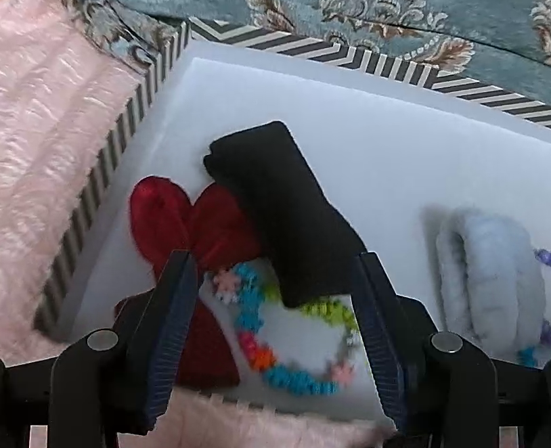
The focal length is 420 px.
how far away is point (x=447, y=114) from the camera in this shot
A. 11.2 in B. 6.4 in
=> A
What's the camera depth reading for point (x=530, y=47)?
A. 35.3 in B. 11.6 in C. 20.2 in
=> B
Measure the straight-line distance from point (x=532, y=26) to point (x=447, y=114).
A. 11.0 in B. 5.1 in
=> B
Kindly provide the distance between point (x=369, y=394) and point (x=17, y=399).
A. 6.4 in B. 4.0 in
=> A
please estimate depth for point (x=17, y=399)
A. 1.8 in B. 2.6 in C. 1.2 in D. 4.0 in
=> B
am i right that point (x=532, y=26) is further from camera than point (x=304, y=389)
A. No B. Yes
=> B
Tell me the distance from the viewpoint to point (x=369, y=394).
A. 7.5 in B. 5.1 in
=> A
